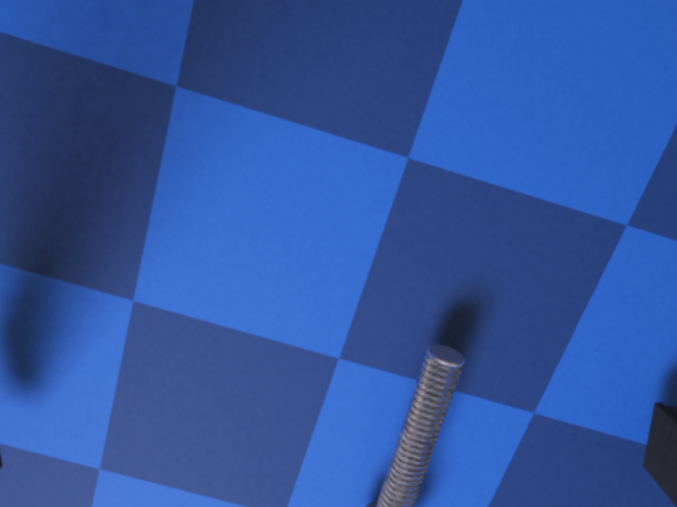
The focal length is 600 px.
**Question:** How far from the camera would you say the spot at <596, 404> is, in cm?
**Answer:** 9.9 cm

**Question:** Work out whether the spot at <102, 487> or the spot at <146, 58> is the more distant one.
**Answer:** the spot at <102, 487>

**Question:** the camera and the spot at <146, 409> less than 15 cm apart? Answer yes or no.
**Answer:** yes

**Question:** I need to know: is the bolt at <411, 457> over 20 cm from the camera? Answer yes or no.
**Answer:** no

